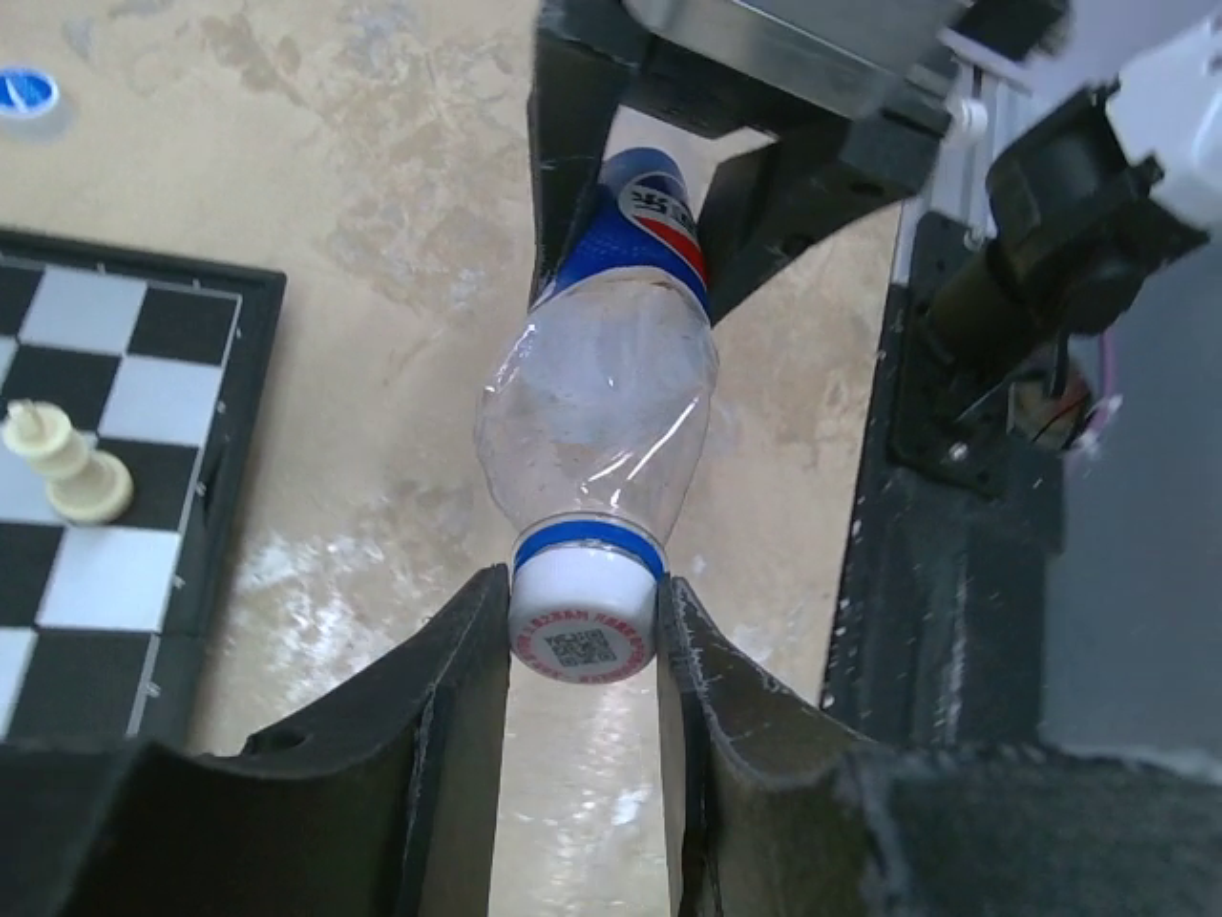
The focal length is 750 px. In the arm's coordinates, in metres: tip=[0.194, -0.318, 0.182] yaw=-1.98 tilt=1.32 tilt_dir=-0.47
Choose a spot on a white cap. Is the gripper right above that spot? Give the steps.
White cap: at (583, 597)
Spot straight below the gripper: (582, 587)
Offset right in the picture ≈ -0.003 m
Offset up in the picture ≈ -0.008 m
Picture right, in the arm's axes = (cos(yaw), sin(yaw)) = (cos(-1.98), sin(-1.98)) = (-0.398, -0.917)
Picture up, in the arm's axes = (-sin(yaw), cos(yaw)) = (0.917, -0.398)
Move = offset right · picture right + offset up · picture up = -0.003 · (-0.398, -0.917) + (-0.008) · (0.917, -0.398) = (-0.006, 0.006) m
New position = tip + move = (0.194, -0.318) + (-0.006, 0.006) = (0.188, -0.312) m
Distance to move = √((-0.006)² + 0.006²) = 0.008 m
Lined up (within 0.02 m)? 0.008 < 0.02, so yes
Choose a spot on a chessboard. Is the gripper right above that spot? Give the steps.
Chessboard: at (149, 344)
Spot straight below the gripper: (582, 587)
Offset right in the picture ≈ -0.152 m
Offset up in the picture ≈ 0.132 m
Picture right, in the arm's axes = (cos(yaw), sin(yaw)) = (cos(-1.98), sin(-1.98)) = (-0.398, -0.917)
Picture up, in the arm's axes = (-sin(yaw), cos(yaw)) = (0.917, -0.398)
Move = offset right · picture right + offset up · picture up = -0.152 · (-0.398, -0.917) + 0.132 · (0.917, -0.398) = (0.182, 0.087) m
New position = tip + move = (0.194, -0.318) + (0.182, 0.087) = (0.376, -0.231) m
Distance to move = √(0.182² + 0.087²) = 0.202 m
Lined up (within 0.02 m)? 0.202 ≥ 0.02, so no
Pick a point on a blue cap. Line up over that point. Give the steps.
Blue cap: at (41, 86)
Spot straight below the gripper: (582, 587)
Offset right in the picture ≈ -0.230 m
Offset up in the picture ≈ 0.264 m
Picture right, in the arm's axes = (cos(yaw), sin(yaw)) = (cos(-1.98), sin(-1.98)) = (-0.398, -0.917)
Picture up, in the arm's axes = (-sin(yaw), cos(yaw)) = (0.917, -0.398)
Move = offset right · picture right + offset up · picture up = -0.230 · (-0.398, -0.917) + 0.264 · (0.917, -0.398) = (0.334, 0.106) m
New position = tip + move = (0.194, -0.318) + (0.334, 0.106) = (0.528, -0.212) m
Distance to move = √(0.334² + 0.106²) = 0.350 m
Lined up before moving (within 0.02 m)? 0.350 ≥ 0.02, so no
